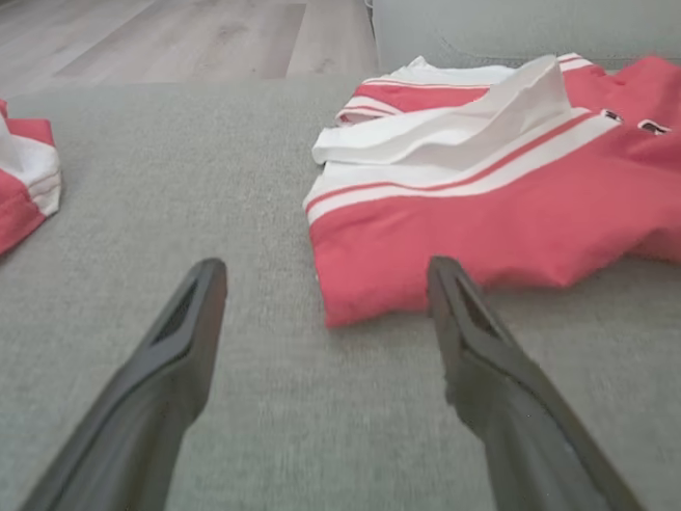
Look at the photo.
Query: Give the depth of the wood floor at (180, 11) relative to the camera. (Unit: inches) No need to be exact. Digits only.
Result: 82
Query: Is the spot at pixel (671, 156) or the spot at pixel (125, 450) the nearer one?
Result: spot at pixel (125, 450)
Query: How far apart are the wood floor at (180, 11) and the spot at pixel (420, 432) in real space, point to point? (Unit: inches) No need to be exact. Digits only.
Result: 91
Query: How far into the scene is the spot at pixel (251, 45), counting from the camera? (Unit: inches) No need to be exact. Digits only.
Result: 67
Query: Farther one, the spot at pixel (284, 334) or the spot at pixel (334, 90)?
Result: spot at pixel (334, 90)
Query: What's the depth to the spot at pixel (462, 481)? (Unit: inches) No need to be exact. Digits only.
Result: 6
